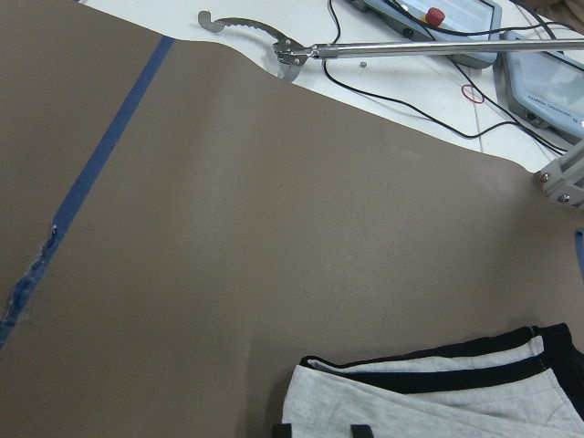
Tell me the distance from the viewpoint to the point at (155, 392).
21.4cm.
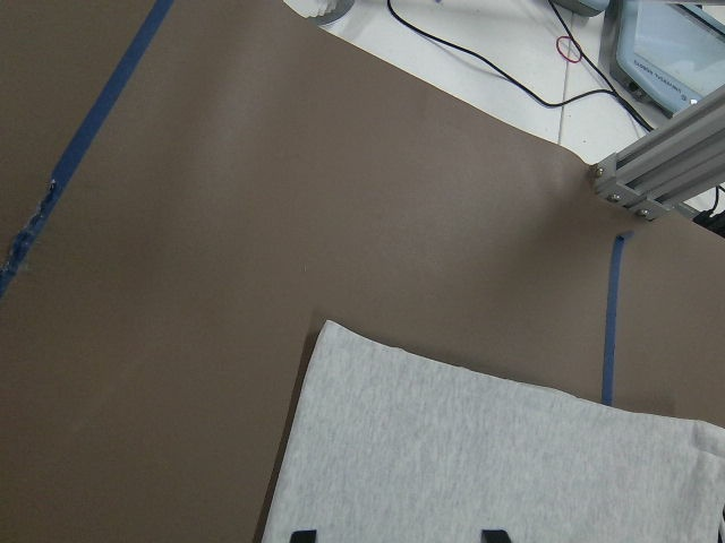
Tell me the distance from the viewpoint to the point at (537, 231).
42.2cm.
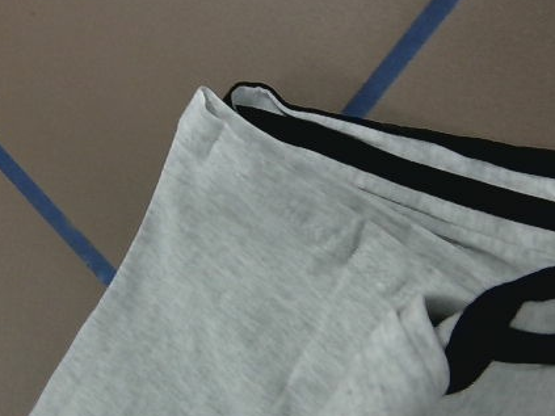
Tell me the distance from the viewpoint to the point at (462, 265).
24.7cm.
